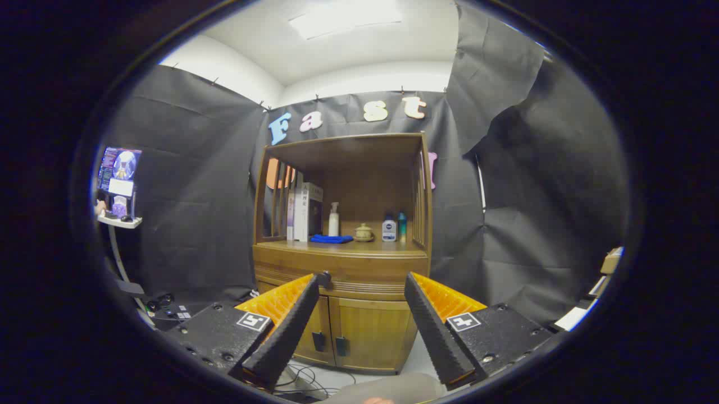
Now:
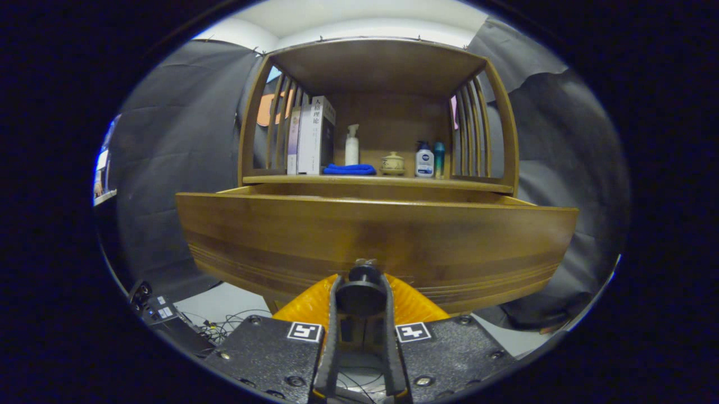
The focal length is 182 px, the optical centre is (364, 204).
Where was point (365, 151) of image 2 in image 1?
[345, 222]
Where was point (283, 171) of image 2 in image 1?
[284, 238]
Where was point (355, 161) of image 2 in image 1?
[335, 231]
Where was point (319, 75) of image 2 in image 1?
[306, 162]
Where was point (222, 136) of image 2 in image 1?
[237, 192]
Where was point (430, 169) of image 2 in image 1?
[393, 236]
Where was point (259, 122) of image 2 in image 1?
[268, 185]
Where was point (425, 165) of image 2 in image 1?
[388, 233]
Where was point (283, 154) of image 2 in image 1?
[283, 224]
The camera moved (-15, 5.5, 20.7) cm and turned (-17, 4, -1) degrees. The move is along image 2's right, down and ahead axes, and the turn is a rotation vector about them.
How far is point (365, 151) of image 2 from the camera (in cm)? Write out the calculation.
Same point in image 1: (345, 222)
Lens distortion: too large to triangulate
Estimated depth: about 61.1 cm
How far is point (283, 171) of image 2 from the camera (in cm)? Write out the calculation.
Same point in image 1: (284, 238)
Lens distortion: too large to triangulate
Estimated depth: about 47.0 cm
